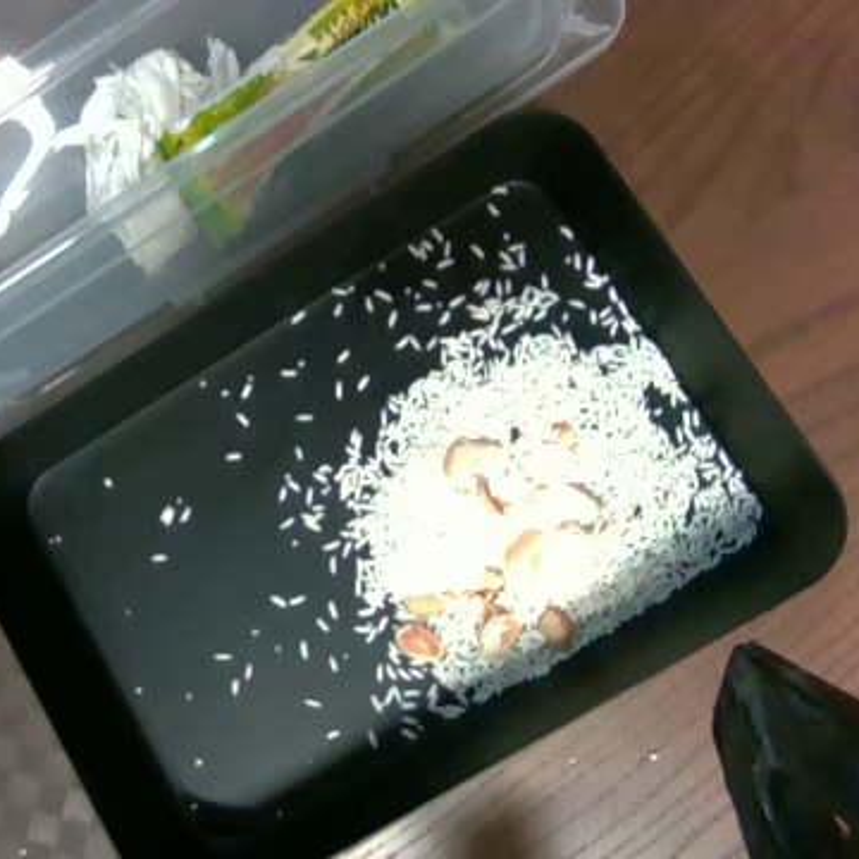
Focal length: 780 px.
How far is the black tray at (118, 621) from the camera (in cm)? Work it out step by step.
Actual size ≈ 28.2 cm
Edge pixels: (54, 721), (714, 314)
Apparent size = √((714 - 54)² + (721 - 314)²) = 775 px
Depth = focal length · actual size / apparent size = 780 · 28.2 / 775 = 28.4 cm
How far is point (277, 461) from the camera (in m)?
0.309
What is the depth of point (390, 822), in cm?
27.4
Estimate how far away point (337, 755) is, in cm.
29.6
